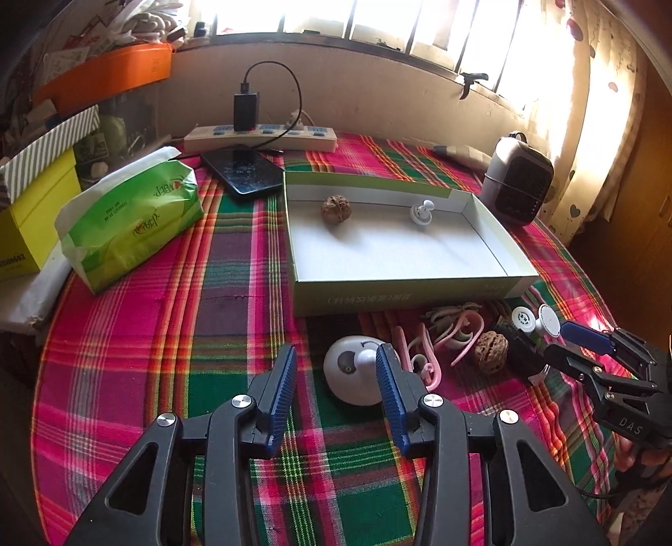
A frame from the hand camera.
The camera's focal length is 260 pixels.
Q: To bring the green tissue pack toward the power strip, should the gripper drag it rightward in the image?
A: yes
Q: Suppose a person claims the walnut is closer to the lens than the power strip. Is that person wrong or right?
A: right
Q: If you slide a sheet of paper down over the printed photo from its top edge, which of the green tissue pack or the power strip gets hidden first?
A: the power strip
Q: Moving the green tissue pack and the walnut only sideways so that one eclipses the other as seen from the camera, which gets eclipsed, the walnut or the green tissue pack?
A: the walnut
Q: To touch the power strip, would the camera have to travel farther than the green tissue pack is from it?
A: yes
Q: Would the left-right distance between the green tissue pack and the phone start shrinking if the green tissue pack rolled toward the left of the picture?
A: no
